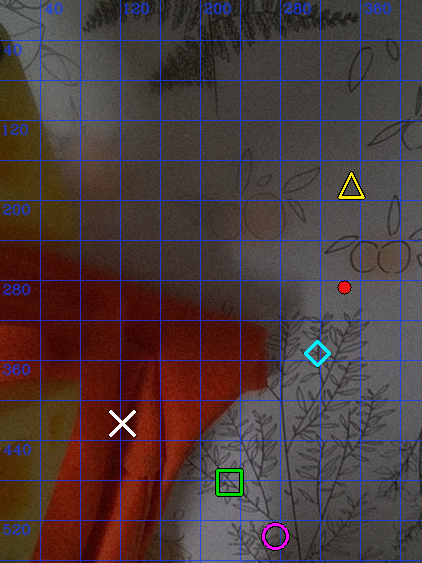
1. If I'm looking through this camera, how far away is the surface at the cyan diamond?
~13.9 centimetres
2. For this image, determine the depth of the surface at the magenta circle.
~16.8 centimetres
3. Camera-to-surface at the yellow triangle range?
~12.1 centimetres
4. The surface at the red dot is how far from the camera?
~13.1 centimetres
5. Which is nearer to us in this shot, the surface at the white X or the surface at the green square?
the surface at the white X
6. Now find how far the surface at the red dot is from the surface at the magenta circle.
~10.0 centimetres
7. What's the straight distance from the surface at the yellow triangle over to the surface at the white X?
~8.5 centimetres
